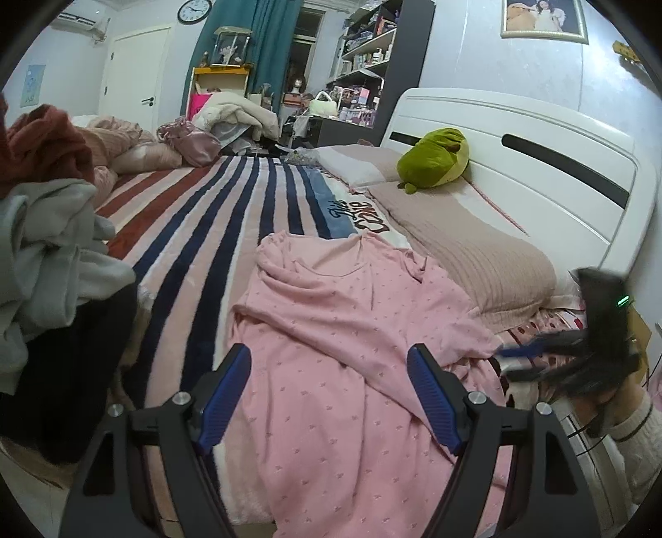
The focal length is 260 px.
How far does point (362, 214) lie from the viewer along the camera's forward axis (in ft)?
2.231

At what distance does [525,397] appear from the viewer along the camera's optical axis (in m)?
0.259

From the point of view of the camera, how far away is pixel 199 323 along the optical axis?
0.885ft

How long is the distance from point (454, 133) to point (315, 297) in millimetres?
832

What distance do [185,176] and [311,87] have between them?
8.171ft

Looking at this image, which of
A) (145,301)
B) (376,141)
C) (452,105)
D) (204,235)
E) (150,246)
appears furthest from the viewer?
(376,141)

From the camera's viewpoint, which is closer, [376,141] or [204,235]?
[204,235]

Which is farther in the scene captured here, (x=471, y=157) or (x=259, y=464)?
(x=471, y=157)

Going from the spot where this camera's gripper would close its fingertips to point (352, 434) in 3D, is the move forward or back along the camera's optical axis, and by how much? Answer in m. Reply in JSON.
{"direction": "forward", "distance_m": 0.059}

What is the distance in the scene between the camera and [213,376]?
8.3cm

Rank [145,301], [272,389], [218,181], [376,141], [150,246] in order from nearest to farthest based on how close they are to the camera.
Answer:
[272,389] < [145,301] < [150,246] < [218,181] < [376,141]

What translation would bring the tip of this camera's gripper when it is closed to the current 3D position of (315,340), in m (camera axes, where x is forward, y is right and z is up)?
(0.137, -0.014, -0.031)

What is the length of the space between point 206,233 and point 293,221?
20.9 cm

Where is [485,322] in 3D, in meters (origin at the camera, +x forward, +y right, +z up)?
(0.357, 0.256, -0.070)

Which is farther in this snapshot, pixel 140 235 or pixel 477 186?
pixel 477 186

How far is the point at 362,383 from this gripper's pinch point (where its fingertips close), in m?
0.129

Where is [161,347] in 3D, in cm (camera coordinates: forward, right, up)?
(22.4, -18.2, -7.4)

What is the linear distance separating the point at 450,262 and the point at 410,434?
1.057 ft

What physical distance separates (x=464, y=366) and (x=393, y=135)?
1.468 metres

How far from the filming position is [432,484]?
15.7 centimetres

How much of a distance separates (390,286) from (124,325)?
371mm

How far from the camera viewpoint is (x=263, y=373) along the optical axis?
0.228m

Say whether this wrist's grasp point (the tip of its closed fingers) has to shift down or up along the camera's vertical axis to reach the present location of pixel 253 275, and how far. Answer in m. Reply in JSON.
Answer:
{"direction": "up", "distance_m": 0.041}

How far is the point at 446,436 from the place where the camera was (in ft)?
0.216

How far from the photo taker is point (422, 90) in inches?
42.01

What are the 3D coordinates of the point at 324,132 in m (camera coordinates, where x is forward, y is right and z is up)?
(1.361, -0.030, 0.895)

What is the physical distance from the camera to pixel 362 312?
0.311 meters
